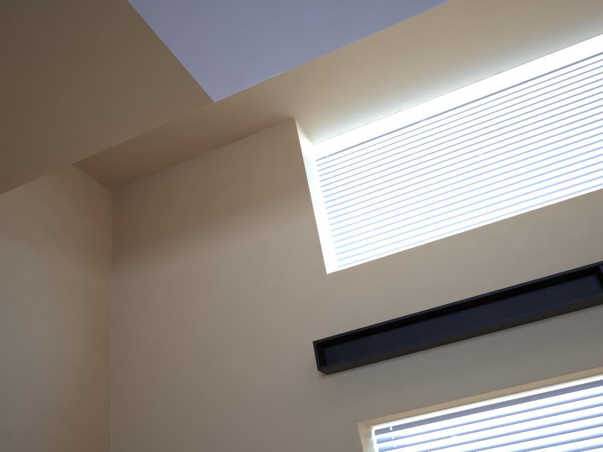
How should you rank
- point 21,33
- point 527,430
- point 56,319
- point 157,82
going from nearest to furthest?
point 21,33
point 157,82
point 527,430
point 56,319

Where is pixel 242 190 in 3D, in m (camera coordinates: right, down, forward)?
(-0.54, -0.45, 4.80)

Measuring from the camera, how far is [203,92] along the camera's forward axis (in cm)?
288

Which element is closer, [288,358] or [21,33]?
[21,33]

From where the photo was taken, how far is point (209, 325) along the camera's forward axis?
14.4 ft

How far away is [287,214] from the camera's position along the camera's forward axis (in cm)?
451

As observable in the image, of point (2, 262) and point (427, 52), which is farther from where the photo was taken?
point (427, 52)

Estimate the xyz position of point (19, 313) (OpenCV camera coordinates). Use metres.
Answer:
(-2.08, 0.55, 3.85)

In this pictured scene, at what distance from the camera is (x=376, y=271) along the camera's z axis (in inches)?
158

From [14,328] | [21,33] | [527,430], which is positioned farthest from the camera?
[14,328]

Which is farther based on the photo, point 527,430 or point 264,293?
point 264,293

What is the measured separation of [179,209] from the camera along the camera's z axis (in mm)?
5001

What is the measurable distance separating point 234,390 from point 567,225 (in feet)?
8.95

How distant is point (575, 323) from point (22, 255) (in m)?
4.01

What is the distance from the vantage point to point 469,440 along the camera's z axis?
3646 mm

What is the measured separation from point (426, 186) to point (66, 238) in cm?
317

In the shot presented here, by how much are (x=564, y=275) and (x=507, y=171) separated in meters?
1.25

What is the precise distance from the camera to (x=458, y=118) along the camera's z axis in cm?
465

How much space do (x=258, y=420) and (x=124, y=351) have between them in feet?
4.81

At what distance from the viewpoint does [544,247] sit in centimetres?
361

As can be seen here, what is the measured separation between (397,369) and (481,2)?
2.88 metres

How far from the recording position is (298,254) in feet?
14.2

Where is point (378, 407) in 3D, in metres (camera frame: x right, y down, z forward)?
(0.53, 1.16, 3.62)
